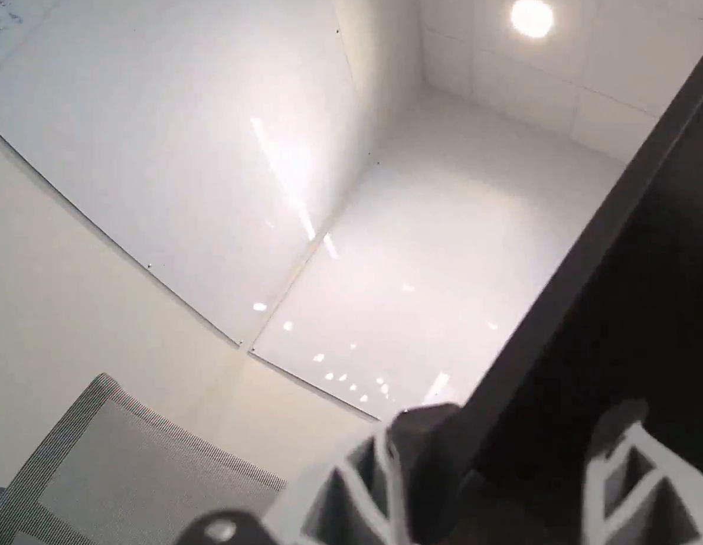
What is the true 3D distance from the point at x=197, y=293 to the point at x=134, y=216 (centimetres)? Looks like 51.3 centimetres.
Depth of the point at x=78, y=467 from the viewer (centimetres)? 102.2 centimetres or so.
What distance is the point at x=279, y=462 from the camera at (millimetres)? 2627 millimetres.
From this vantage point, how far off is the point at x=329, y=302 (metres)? It's roughly 2.891 metres from the lens.
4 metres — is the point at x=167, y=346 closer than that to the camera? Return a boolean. True
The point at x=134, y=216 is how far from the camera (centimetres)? 188.1 centimetres, roughly.
